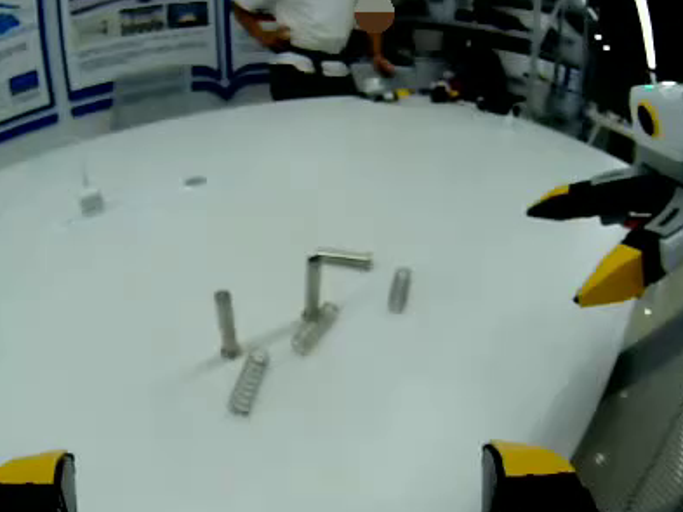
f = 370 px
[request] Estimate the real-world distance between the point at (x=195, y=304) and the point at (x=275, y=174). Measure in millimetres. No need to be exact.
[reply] 337
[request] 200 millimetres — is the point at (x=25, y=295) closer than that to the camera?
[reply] No
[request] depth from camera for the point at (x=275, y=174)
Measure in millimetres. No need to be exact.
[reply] 596
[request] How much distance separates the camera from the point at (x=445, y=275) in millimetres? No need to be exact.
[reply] 387
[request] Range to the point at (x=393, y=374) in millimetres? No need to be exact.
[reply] 269
